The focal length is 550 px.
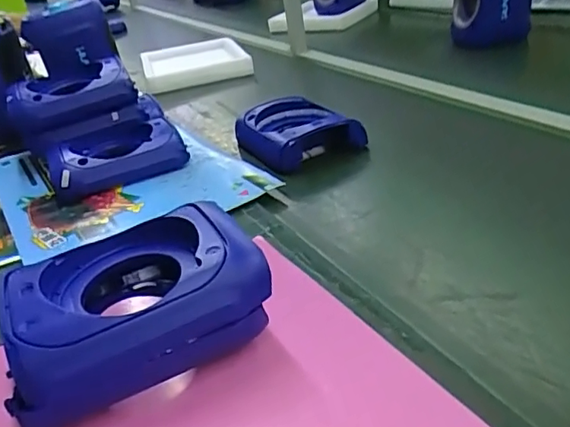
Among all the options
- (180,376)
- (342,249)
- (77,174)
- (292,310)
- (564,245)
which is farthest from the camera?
(564,245)

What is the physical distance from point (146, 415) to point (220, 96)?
3.942ft

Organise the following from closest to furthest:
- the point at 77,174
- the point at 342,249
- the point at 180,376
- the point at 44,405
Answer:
the point at 44,405 < the point at 180,376 < the point at 342,249 < the point at 77,174

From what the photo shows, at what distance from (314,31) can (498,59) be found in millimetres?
656

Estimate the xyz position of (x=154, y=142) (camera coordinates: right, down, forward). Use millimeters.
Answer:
(-229, -125, 965)

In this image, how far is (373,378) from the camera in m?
0.525

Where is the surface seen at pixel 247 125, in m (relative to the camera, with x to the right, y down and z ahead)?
(-0.073, -0.171, 1.065)

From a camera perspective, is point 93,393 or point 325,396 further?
point 325,396

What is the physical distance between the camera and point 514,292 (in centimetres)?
111.4

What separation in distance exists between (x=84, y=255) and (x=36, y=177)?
1.838ft

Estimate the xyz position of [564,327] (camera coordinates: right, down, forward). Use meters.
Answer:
(0.552, 0.225, 1.085)

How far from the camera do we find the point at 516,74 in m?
1.772

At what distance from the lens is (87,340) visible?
43.5cm

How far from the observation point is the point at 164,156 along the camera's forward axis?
968 millimetres

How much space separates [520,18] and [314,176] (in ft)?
3.380

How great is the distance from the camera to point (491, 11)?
1.549 metres

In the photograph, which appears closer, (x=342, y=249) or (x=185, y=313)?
(x=185, y=313)

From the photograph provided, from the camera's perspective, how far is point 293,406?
514mm

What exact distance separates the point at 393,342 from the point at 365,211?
0.291 meters

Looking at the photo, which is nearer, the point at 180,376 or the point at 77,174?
the point at 180,376

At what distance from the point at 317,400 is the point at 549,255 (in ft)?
2.499

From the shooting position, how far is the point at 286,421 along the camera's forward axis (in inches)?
20.02

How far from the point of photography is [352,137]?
96.7 centimetres
